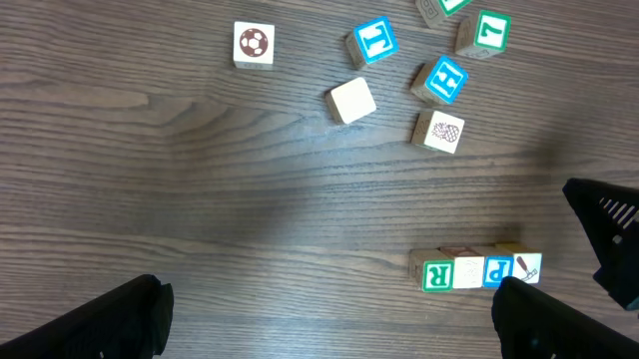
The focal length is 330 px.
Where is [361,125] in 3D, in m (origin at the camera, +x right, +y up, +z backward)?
(0.038, 0.051, -0.300)

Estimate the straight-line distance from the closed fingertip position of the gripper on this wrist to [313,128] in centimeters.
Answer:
21.5

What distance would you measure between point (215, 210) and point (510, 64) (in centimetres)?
31.3

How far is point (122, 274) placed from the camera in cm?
28.6

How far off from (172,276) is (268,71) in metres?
0.203

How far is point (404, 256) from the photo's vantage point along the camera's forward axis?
32.3 cm

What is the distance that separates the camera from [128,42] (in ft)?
0.865

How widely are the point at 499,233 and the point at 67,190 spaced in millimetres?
408

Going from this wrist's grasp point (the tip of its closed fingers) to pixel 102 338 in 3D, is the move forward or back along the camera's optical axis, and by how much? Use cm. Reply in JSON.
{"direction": "back", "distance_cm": 2.1}

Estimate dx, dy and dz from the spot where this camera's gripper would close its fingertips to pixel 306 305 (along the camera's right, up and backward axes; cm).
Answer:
(-1.3, -8.8, -22.0)

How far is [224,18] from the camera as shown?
0.271 metres

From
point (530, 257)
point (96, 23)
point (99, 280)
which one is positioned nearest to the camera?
point (96, 23)

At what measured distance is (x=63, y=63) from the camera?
0.259 metres

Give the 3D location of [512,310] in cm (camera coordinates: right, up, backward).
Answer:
(4.8, -3.3, -8.1)

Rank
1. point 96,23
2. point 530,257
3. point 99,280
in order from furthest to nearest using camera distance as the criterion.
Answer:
point 530,257 > point 99,280 > point 96,23

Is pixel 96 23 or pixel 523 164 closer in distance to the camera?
pixel 96 23

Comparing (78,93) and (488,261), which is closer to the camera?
(78,93)

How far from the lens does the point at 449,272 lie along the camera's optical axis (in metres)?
0.298

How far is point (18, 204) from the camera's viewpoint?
26.7cm

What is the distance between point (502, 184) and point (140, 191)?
1.132ft

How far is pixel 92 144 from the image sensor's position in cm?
26.9

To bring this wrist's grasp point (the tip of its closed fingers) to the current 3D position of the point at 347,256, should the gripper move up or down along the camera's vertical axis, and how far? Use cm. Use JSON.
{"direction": "down", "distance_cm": 4.0}

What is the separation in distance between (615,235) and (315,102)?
0.259 metres

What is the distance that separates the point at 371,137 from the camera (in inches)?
11.91

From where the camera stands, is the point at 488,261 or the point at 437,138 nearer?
the point at 437,138

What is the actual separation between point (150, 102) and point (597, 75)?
0.431 m

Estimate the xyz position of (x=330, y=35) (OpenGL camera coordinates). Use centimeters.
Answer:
(0.9, 12.8, -28.6)
